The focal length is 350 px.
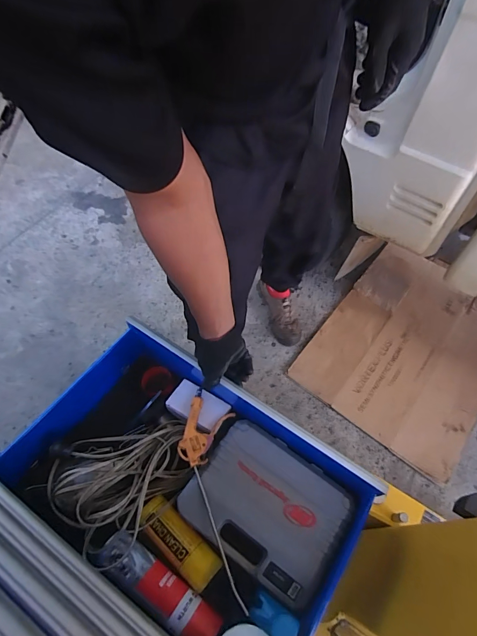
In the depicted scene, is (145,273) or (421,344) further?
(145,273)

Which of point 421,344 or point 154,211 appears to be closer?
point 154,211

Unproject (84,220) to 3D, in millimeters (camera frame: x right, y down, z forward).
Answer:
(-661, -411, 1580)

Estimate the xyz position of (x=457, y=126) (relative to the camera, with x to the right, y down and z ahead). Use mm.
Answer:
(431, -373, 706)

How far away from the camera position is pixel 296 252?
0.91 metres

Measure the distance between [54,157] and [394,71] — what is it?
177.1 centimetres

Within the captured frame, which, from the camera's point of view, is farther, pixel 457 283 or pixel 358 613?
pixel 457 283

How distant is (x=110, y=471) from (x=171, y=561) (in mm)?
184

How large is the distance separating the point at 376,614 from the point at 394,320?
3.265 feet

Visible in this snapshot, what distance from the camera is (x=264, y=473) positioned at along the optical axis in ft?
2.07

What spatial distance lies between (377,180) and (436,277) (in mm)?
754

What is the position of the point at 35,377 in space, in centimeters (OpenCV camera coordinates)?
(-64.7, 19.5, 114.4)

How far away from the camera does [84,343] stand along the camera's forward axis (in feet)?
3.99

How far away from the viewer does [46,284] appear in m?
1.40

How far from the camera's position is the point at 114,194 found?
5.585 ft

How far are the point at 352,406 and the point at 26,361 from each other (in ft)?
3.56

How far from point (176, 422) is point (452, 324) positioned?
3.694ft

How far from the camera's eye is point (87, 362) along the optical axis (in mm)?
1161

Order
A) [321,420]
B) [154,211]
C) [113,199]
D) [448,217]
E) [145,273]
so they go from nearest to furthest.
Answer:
1. [154,211]
2. [448,217]
3. [321,420]
4. [145,273]
5. [113,199]

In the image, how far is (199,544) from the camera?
23.01 inches

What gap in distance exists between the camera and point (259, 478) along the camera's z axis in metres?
0.62

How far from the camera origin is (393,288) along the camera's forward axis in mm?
1424

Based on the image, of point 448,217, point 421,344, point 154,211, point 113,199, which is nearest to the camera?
point 154,211
